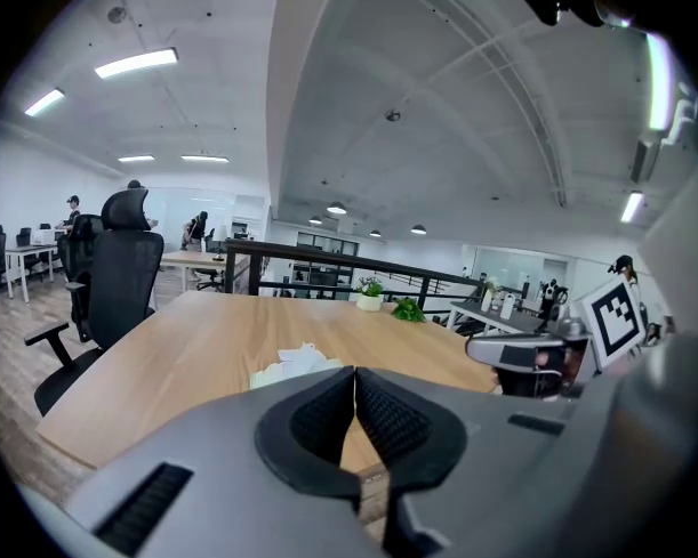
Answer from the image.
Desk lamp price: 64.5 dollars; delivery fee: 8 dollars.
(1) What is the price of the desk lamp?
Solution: 64.5 dollars
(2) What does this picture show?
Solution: It shows a wide-angle view from a gripper over a wooden table in a large, bright office.
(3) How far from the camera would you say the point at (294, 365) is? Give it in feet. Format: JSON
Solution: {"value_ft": 1}
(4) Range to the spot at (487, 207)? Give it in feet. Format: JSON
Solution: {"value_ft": 13}
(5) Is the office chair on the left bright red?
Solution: No, it's black.
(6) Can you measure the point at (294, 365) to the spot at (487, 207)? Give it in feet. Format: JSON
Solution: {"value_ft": 20}
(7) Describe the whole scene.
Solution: A gripper with dark, textured fingers reaches over a light wooden table that has some pale crumpled material and green plants on it. A black office chair stands to the left, and a dark railing runs behind the table. Beyond it is a bright, open office with white walls, ceiling lights, more desks and a few people.
